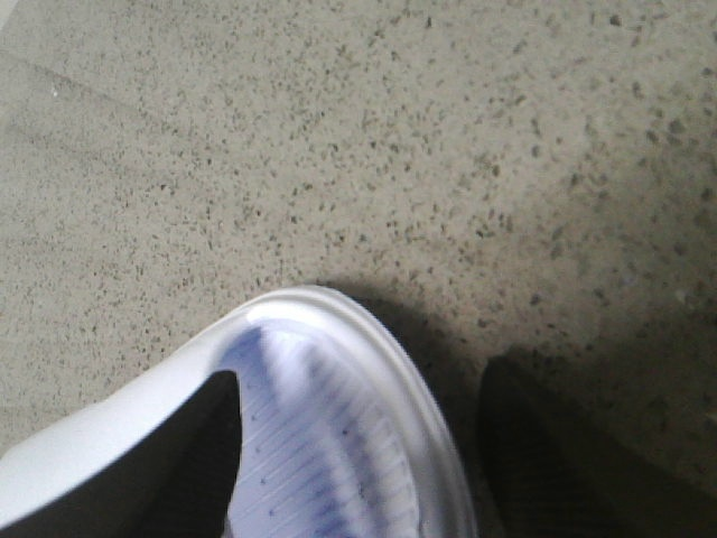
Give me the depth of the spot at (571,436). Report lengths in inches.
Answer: Around 3.3 in.
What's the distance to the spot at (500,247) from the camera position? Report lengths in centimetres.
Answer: 13.4 cm, roughly.
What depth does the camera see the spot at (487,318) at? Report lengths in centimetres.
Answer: Roughly 13.3 cm from the viewpoint.
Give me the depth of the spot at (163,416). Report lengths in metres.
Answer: Maybe 0.135 m.
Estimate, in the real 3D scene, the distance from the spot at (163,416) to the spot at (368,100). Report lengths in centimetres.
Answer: That's roughly 10.7 cm.
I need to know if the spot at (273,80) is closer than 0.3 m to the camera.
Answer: yes
